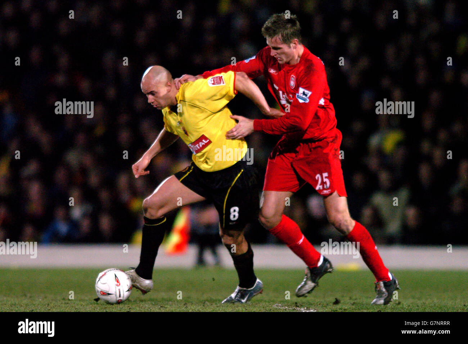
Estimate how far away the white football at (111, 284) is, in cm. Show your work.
Endpoints: (94, 286), (132, 286)
Real span ≈ 29.5 cm
Apparent span = 132 - 94 = 38 px
Focal length ≈ 1210 px
Distance = focal length · real span / apparent span = 1210 · 29.5 / 38 = 939.3 cm
